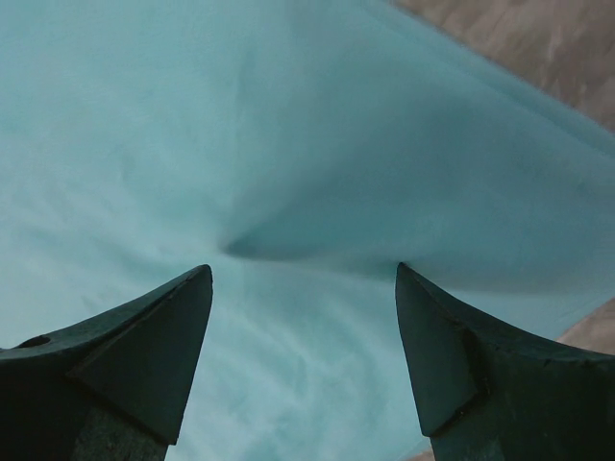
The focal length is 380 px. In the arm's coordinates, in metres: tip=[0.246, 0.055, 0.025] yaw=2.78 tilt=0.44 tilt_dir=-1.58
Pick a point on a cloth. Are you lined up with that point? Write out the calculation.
Cloth: at (192, 115)
Going straight down, the gripper lands at: (308, 256)
Offset right in the image ~ -0.043 m
Offset up in the image ~ 0.058 m
Image right, in the arm's axes = (cos(yaw), sin(yaw)) = (cos(2.78), sin(2.78)) = (-0.935, 0.354)
Image up, in the arm's axes = (-sin(yaw), cos(yaw)) = (-0.354, -0.935)
Move = offset right * image right + offset up * image up = -0.043 * (-0.935, 0.354) + 0.058 * (-0.354, -0.935) = (0.020, -0.069) m
New position = tip + move = (0.246, 0.055) + (0.020, -0.069) = (0.266, -0.014) m
Length of the move = sqrt(0.020**2 + (-0.069)**2) = 0.072 m
Lined up (within 0.02 m)? 0.072 >= 0.02, so no
